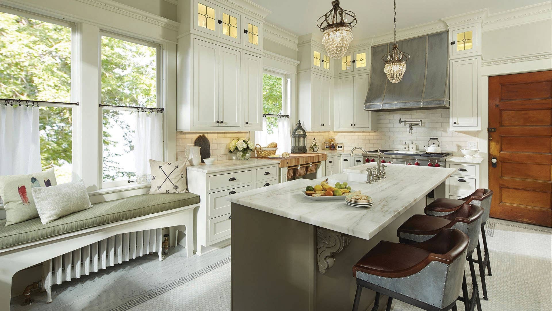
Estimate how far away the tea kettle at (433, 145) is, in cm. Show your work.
Opposite edges: (425, 147), (440, 147)
True size: about 26.4 cm
Size in pixels = 440 - 425 = 15 px
Focal length: about 280 px
Depth = focal length * true size / size in pixels = 280 * 26.4 / 15 = 492.8 cm
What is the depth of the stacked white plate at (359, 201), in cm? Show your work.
Opposite edges: (345, 200), (373, 201)
True size: about 16.9 cm
Size in pixels = sqrt((373 - 345)^2 + (201 - 200)^2) = 28 px
Depth = focal length * true size / size in pixels = 280 * 16.9 / 28 = 169.0 cm
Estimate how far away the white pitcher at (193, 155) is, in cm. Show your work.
Opposite edges: (192, 144), (192, 165)
True size: about 26.8 cm
Size in pixels = 165 - 144 = 21 px
Depth = focal length * true size / size in pixels = 280 * 26.8 / 21 = 357.3 cm
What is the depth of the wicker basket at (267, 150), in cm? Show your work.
Opposite edges: (255, 151), (277, 148)
True size: about 36.2 cm
Size in pixels = sqrt((277 - 255)^2 + (151 - 148)^2) = 22 px
Depth = focal length * true size / size in pixels = 280 * 36.2 / 22 = 460.7 cm
